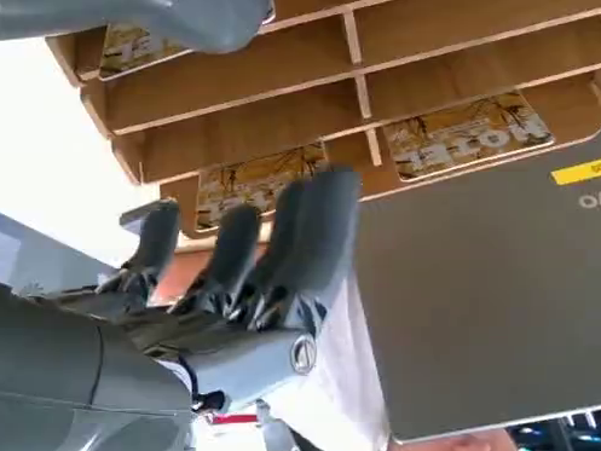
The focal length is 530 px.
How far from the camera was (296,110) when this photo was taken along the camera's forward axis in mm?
217

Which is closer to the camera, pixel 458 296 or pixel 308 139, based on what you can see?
pixel 308 139

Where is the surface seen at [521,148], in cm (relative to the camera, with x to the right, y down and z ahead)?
(7.6, -2.7, 18.5)

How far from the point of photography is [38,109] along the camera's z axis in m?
0.326

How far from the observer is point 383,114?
210mm

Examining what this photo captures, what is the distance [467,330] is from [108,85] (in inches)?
9.05

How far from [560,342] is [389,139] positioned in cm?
16.2

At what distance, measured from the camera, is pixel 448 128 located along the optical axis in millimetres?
202

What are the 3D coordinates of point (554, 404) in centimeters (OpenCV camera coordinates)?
(12.7, 9.0, 27.2)

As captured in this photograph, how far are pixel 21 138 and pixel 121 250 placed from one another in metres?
0.253

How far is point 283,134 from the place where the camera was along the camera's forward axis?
0.702ft

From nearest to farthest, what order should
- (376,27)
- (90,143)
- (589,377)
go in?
(376,27) < (589,377) < (90,143)

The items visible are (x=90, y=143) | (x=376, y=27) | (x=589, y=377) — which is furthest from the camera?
(x=90, y=143)

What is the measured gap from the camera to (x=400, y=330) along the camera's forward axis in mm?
313

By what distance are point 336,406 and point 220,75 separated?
53.0 cm

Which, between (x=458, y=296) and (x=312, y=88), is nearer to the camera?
(x=312, y=88)

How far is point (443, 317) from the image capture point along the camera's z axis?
312 mm

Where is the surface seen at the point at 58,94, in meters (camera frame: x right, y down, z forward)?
(-0.153, -0.083, 0.319)

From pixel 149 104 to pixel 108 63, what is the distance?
0.157 feet

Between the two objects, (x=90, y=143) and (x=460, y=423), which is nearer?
(x=460, y=423)

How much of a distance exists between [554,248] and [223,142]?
0.705 feet

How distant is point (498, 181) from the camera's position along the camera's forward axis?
35.5 cm

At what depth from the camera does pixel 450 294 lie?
319 mm
